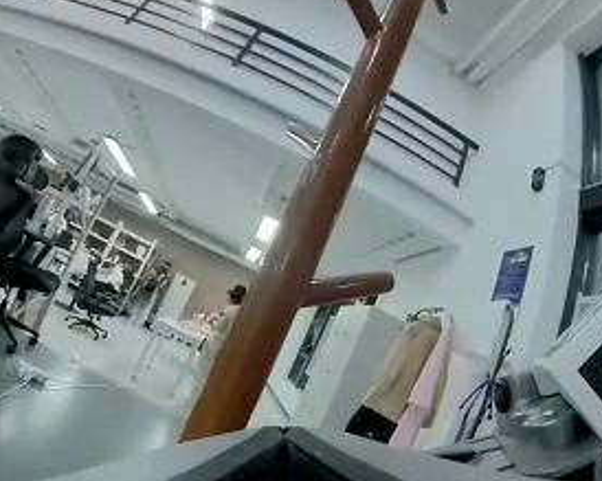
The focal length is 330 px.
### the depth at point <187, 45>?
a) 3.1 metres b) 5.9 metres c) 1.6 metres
a

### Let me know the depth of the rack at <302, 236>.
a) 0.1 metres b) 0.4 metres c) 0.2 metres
c

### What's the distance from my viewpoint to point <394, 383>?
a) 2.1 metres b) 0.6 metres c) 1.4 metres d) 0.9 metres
a

